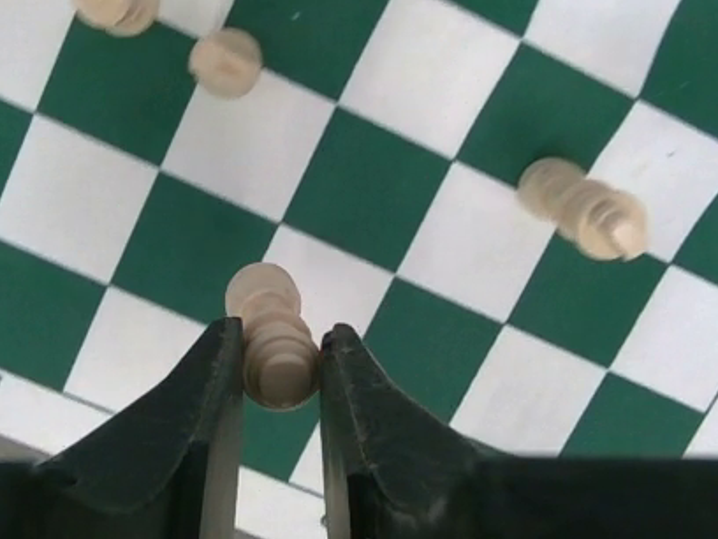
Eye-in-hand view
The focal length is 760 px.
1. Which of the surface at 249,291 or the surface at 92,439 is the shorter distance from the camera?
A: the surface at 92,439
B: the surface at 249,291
A
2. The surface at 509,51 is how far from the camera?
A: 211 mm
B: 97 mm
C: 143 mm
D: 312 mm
A
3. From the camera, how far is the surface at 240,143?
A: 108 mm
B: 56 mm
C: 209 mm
C
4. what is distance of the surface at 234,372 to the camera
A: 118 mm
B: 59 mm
A
